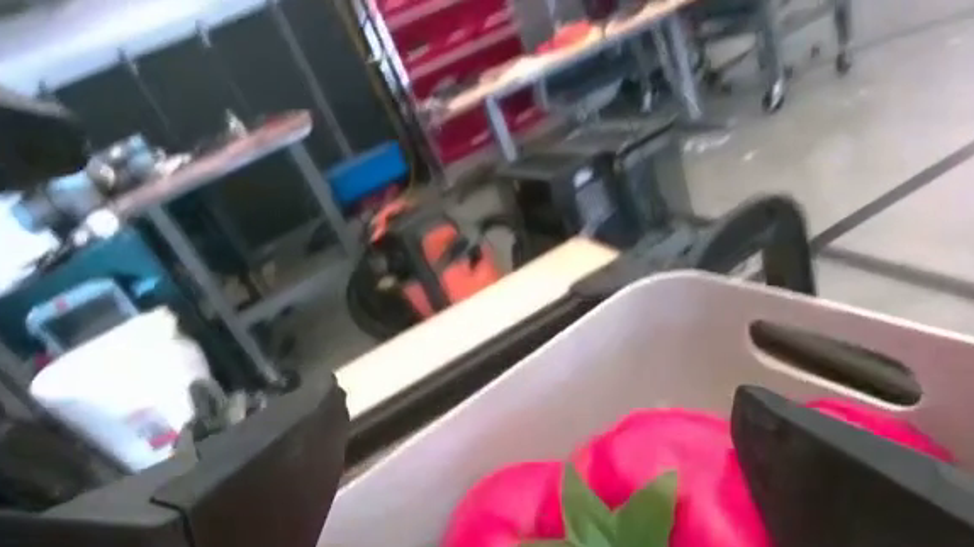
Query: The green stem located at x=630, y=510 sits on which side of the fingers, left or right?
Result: My answer: right.
